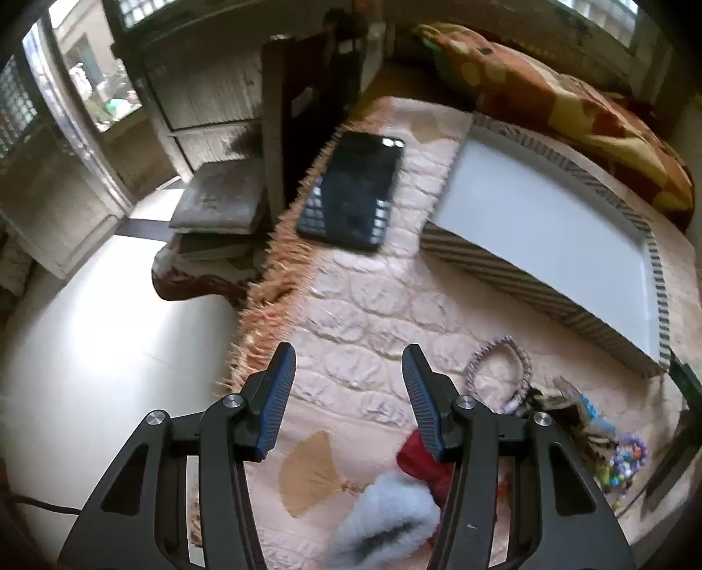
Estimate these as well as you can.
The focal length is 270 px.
Query: Tell which is farther away: point <391, 179> or point <239, 285>.
Result: Point <239, 285> is more distant.
Query: depth check: point <502, 239> beyond point <368, 160>?
Result: No
Query: Please tell me the depth of point <299, 246> as seen from the camera.
Result: 21.9 cm or so.
Query: Find out if point <521, 150> is farther than 11 cm from the camera
Result: Yes
